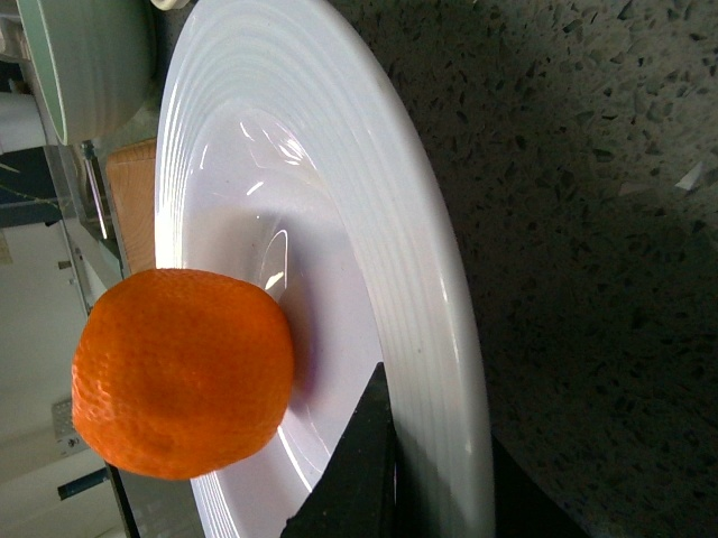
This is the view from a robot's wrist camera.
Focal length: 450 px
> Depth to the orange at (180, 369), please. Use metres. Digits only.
0.131
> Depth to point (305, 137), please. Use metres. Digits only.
0.094
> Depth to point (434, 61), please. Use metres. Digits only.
0.103
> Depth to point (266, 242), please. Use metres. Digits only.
0.165
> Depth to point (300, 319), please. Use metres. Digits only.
0.160
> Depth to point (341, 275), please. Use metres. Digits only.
0.133
